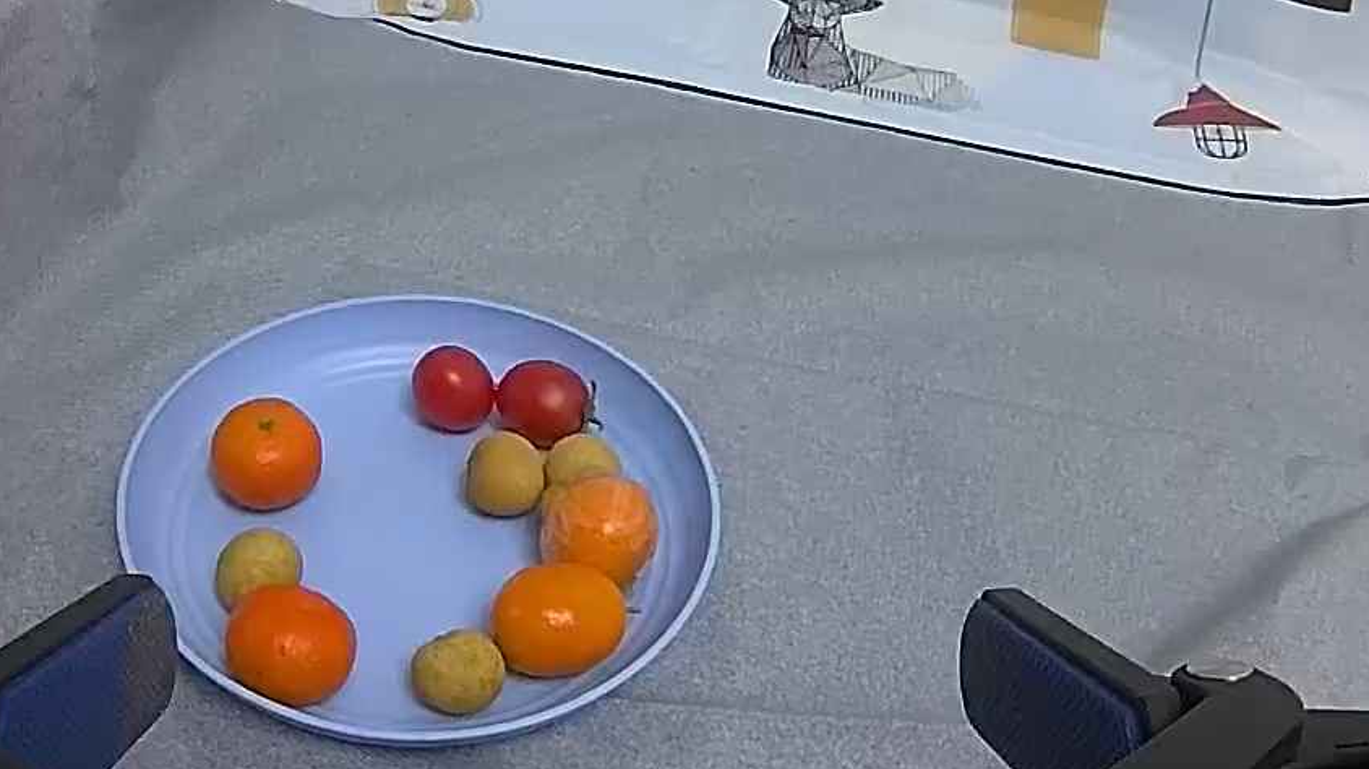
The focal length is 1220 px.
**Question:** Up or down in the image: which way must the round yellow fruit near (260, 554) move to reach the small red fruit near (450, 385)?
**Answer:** up

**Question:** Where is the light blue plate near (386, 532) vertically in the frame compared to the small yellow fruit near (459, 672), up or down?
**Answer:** up

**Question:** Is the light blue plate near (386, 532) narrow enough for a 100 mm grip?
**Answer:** no

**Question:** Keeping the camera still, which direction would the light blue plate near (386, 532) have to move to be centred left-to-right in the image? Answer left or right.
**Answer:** right

